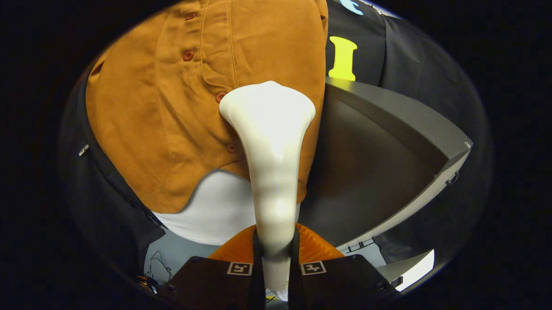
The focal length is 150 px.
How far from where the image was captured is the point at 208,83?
5.37 inches

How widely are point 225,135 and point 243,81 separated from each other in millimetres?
75

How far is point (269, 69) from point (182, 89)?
4.05 inches

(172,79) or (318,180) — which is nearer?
(172,79)

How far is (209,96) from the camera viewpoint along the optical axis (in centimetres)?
14.6

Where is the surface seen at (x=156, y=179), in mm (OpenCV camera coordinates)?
(-183, 41, 173)

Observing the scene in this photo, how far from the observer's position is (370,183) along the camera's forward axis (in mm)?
112

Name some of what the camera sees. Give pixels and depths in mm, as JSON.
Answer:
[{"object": "grey panel", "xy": [393, 128], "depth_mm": 82}, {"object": "shirt", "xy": [164, 105], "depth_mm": 133}, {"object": "steamer", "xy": [274, 174], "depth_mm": 106}]

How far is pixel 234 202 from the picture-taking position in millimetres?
224

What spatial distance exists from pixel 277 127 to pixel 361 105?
0.262ft

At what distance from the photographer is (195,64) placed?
0.387 ft

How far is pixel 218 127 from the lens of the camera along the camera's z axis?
164 millimetres

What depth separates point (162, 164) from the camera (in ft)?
0.552

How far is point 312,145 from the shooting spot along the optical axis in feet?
0.676

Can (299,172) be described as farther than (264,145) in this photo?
Yes

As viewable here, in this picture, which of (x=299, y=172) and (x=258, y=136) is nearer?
(x=258, y=136)

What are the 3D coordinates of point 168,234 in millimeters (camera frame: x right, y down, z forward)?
(-969, 801, 887)

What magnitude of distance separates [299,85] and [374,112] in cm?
9.5
